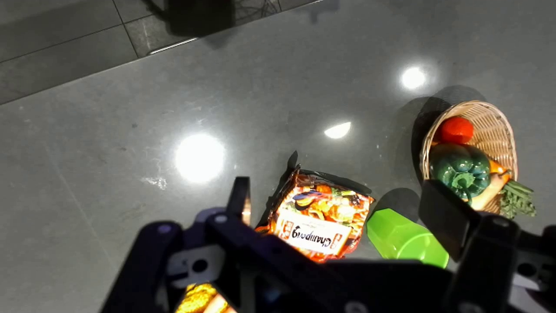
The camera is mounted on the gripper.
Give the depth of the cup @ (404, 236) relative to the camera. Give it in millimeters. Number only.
466

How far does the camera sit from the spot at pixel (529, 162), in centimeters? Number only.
60.5

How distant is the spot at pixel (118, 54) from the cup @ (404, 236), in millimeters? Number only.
1036

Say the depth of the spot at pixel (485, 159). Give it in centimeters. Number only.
45.2

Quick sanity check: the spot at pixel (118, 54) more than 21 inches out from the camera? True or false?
true

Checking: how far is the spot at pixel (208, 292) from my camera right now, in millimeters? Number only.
493

